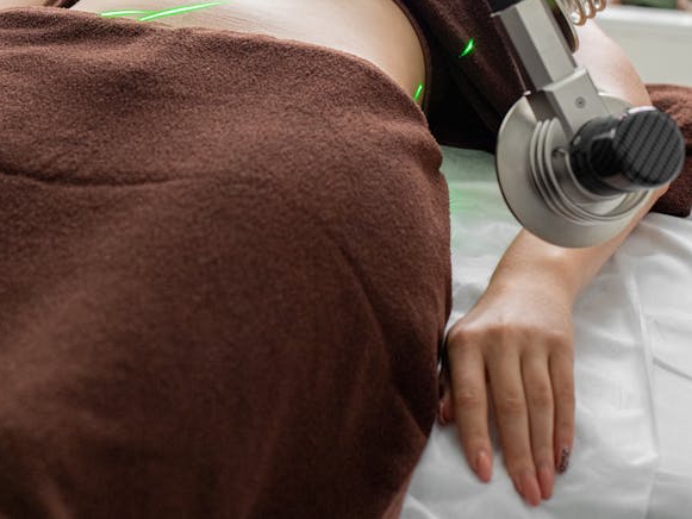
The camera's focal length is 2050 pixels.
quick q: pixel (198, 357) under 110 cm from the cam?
nope
